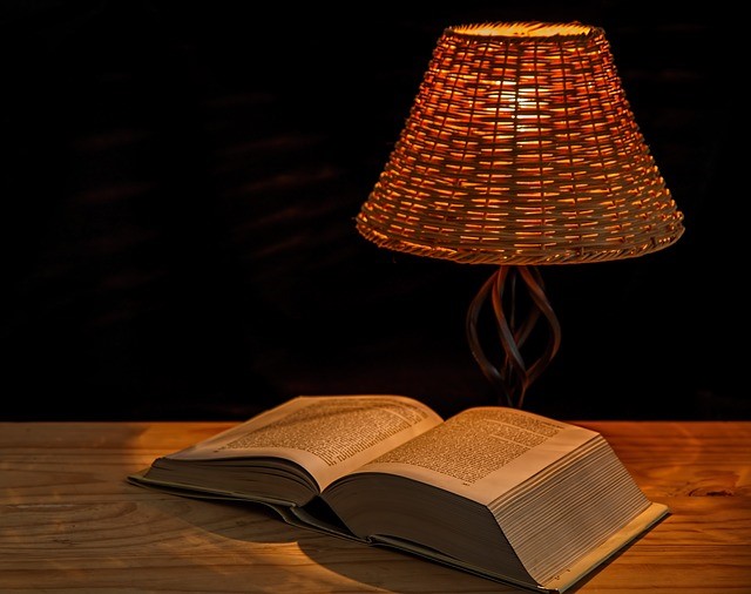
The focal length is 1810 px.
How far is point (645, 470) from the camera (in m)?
1.40
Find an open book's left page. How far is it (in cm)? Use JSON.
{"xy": [303, 439], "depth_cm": 135.0}
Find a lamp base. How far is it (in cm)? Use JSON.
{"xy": [513, 330], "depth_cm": 148.8}
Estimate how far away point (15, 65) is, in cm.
151.5
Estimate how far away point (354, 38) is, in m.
1.52
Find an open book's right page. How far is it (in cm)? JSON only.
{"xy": [482, 451], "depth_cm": 129.8}
